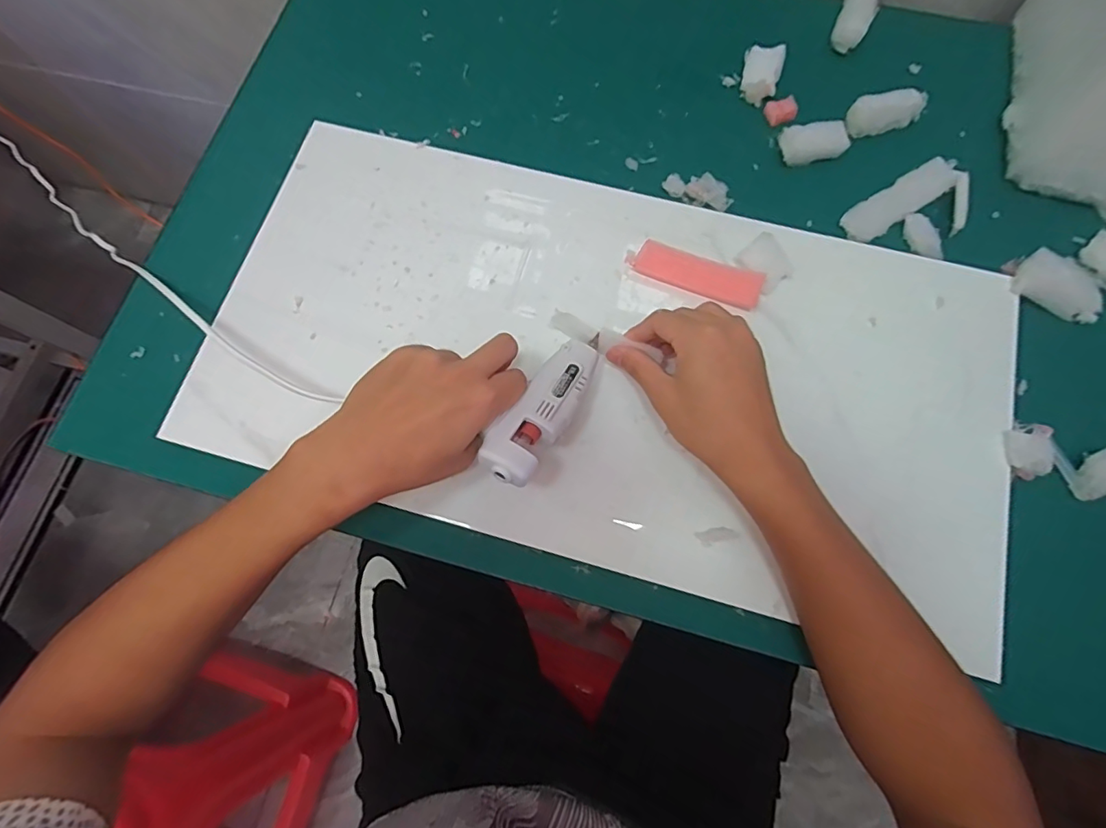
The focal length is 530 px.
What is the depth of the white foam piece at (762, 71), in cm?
47.2
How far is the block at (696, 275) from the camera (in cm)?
40.7
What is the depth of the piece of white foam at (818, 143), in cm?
44.6
